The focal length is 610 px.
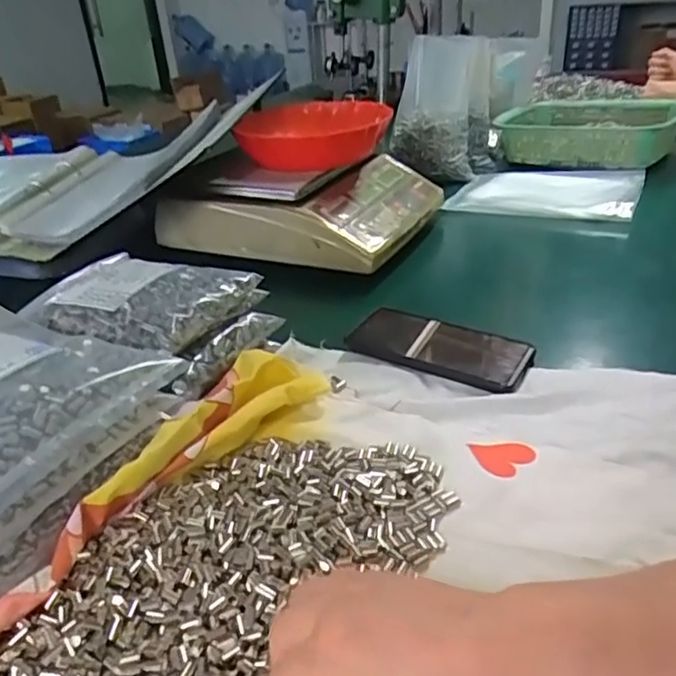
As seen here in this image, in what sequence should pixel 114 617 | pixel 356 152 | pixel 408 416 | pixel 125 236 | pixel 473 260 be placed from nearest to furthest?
pixel 114 617, pixel 408 416, pixel 356 152, pixel 473 260, pixel 125 236

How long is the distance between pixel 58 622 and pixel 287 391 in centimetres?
22.0

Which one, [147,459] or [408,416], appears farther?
[408,416]

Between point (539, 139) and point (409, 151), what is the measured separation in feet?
0.726

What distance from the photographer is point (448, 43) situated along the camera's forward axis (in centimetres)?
95.0

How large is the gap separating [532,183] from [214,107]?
0.502m

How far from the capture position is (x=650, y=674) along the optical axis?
239 millimetres

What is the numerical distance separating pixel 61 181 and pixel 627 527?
869 millimetres

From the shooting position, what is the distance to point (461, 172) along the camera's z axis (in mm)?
1042

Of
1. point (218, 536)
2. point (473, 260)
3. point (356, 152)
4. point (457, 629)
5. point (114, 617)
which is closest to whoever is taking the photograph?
point (457, 629)

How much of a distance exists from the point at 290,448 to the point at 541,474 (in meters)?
0.182

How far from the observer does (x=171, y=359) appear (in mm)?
438

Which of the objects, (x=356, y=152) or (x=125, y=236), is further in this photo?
(x=125, y=236)

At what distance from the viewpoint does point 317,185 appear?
74.1 centimetres

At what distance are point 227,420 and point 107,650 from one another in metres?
0.178

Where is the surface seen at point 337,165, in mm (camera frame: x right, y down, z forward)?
(-1, -229, 812)

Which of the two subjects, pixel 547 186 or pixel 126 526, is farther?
pixel 547 186

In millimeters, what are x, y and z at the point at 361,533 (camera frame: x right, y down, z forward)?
(15, 125, 390)

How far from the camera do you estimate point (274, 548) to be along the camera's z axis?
1.213 feet

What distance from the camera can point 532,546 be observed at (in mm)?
372

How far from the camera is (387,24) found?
148.5 centimetres

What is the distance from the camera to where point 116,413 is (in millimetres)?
393

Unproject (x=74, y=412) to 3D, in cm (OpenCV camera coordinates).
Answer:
(-16.2, 4.6, 37.7)
